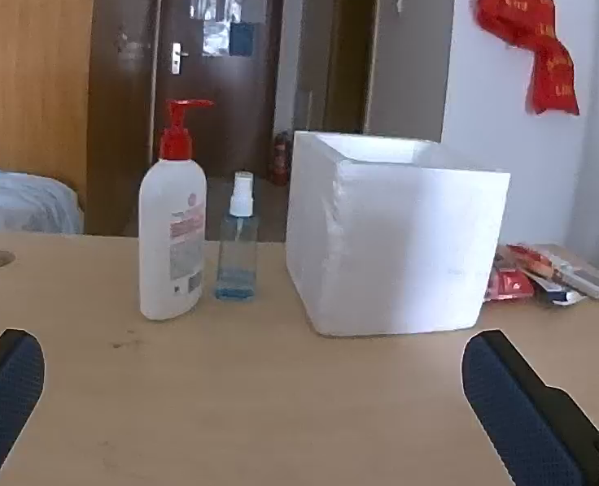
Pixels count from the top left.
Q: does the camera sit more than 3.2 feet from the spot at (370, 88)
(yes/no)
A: yes
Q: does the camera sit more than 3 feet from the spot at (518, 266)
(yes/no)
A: no
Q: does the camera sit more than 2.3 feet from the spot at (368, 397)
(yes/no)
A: no
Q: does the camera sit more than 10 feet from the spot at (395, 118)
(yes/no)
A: no
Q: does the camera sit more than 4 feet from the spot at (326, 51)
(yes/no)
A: yes
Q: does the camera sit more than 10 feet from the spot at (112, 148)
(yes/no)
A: no
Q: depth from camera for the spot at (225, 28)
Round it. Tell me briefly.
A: Depth: 13 feet.
